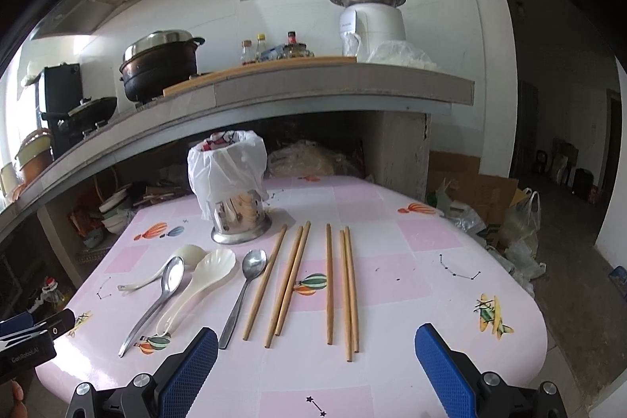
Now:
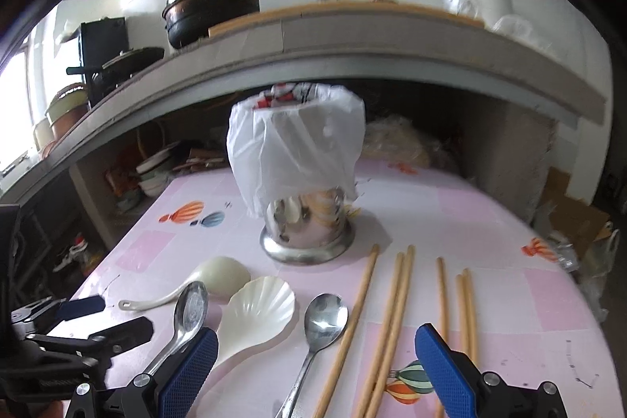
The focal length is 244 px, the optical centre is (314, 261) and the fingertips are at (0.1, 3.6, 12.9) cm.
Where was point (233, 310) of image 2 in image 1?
[199, 270]
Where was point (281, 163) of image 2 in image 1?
[220, 179]
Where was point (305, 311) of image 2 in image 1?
[242, 261]
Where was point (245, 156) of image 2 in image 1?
[200, 177]
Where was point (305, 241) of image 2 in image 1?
[240, 230]
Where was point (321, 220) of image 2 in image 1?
[249, 219]
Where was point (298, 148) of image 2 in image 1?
[228, 170]
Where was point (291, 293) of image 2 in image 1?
[233, 254]
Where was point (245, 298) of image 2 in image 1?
[205, 263]
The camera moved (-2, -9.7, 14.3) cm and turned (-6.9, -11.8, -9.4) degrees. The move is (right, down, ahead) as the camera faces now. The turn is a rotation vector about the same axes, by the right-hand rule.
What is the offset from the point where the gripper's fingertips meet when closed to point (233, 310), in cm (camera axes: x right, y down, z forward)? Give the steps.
In image 1: (199, 270)
Lens distortion: small
With the camera's turn undone = (199, 270) rotated by (6.9, 11.8, 9.4) degrees = (257, 227)
Parallax in y = 227 - 310 = -83 px
Pixels from centre = 227 - 261 = -34 px
Depth = (focal length * move down - pixels from centre * move ahead) / parallax = (244 * (-9.7) - (-34) * 14.3) / (-83) = (-2366.8 - (-486.2)) / (-83) = -1880.6 / (-83) = 22.7 cm
Right of the camera ≈ -8.0 cm
Down from the camera ≈ 4.8 cm
Offset = (right, down, depth) - fingertips = (-8.0, 4.8, 22.7) - (0.1, 3.6, 12.9) = (-8.1, 1.2, 9.8) cm
Between the fingers? no
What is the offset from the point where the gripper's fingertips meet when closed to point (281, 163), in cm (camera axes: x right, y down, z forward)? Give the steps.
In image 1: (220, 179)
Lens distortion: too large to triangulate
Depth by eye ≈ 18.3 cm
Right of the camera ≈ -2.6 cm
Down from the camera ≈ -7.8 cm
Offset = (right, down, depth) - fingertips = (-2.6, -7.8, 18.3) - (0.1, 3.6, 12.9) = (-2.7, -11.4, 5.4) cm
Between the fingers? no
